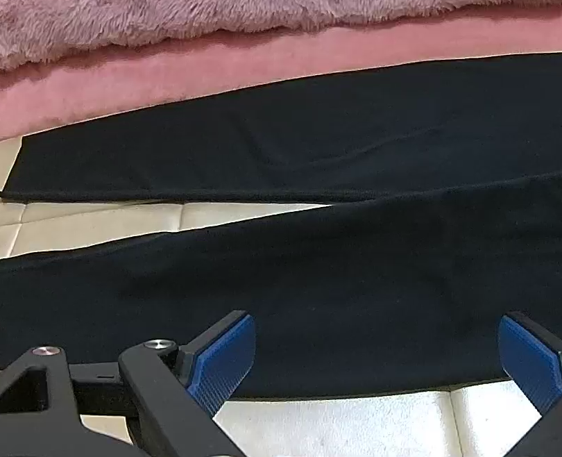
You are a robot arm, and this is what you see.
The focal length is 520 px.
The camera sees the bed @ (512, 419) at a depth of 28 cm.
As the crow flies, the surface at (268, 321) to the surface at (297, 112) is 22 cm.
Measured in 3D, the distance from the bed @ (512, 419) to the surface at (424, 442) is 6 cm.
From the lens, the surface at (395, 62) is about 53 cm away.
